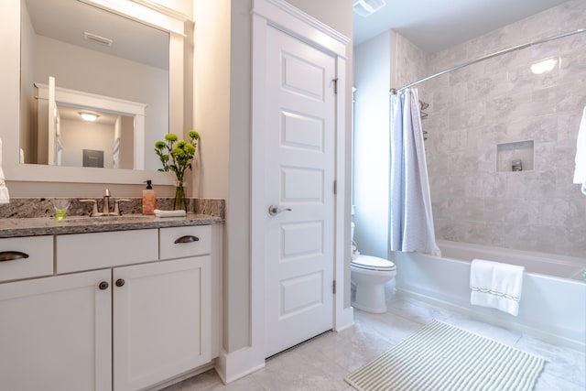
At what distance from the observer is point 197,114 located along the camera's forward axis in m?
1.75

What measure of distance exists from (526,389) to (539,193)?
196 cm

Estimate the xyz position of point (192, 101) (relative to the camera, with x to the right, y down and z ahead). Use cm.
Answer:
(-70, -66, 182)

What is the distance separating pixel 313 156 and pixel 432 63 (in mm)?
2580

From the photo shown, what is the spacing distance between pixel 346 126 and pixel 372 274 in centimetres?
121

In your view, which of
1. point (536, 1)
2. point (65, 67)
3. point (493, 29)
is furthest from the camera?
point (493, 29)

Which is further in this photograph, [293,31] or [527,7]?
[527,7]

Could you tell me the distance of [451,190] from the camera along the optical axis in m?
3.11

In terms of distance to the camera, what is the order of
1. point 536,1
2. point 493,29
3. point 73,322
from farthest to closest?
point 493,29 → point 536,1 → point 73,322

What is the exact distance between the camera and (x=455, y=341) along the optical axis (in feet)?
5.80

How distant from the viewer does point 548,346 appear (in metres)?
1.71

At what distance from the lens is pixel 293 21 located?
5.22 ft

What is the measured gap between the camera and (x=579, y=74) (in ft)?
7.55

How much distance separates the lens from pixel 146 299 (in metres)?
1.21

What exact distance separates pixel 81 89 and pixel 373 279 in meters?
2.40

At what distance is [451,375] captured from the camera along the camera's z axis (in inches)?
56.0

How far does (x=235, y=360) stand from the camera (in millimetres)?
1391

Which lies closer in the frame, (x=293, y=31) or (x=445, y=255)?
(x=293, y=31)

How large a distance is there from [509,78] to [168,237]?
3.48m

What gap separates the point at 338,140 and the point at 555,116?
2210 mm

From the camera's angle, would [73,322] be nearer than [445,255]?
Yes

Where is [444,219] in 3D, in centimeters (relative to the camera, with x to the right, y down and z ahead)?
(184, 29, 316)

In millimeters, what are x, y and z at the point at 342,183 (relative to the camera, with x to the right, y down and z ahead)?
(368, -88, 1919)
